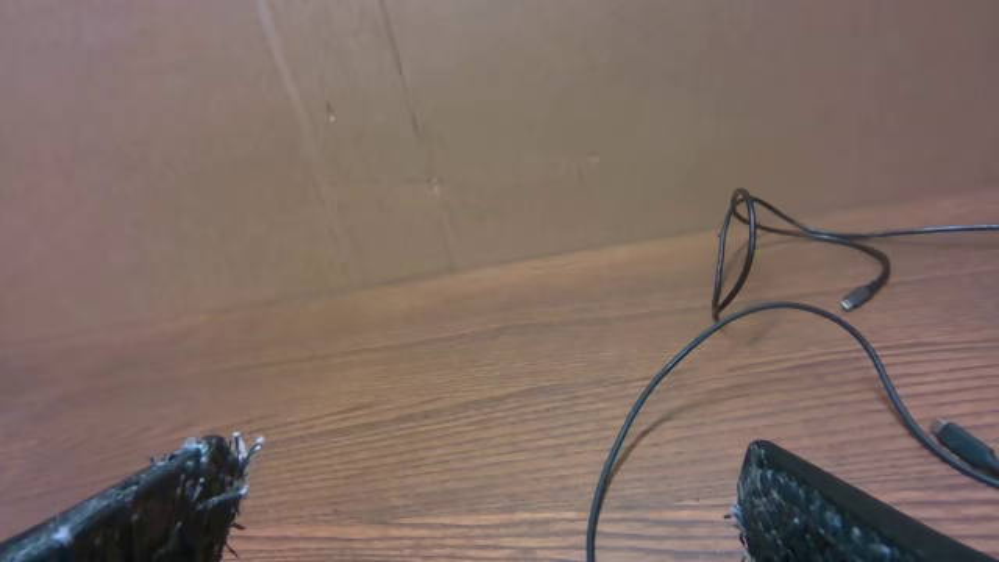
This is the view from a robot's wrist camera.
Taken left-right from the claw, the small plug at (956, 437) is located 24.7 cm to the right.
The gripper's remaining advance to be level with the small plug at (956, 437) is 14.1 cm.
